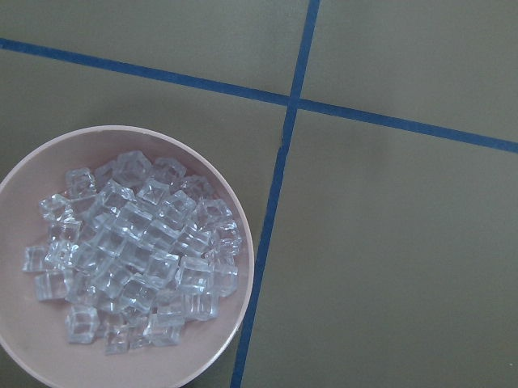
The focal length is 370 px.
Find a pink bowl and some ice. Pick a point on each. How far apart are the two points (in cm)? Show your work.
Pink bowl: pixel (33, 333), depth ≈ 29.6 cm
Ice: pixel (82, 321), depth ≈ 31.7 cm
Gap across the image ≈ 2.9 cm
Depth gap = 31.7 - 29.6 = 2.1 cm
Straight-line distance = √(gap across the image² + depth gap²) = √(2.9² + 2.1²) = 3.6 cm
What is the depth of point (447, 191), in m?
0.370
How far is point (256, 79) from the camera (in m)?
0.367
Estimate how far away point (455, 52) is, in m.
0.368
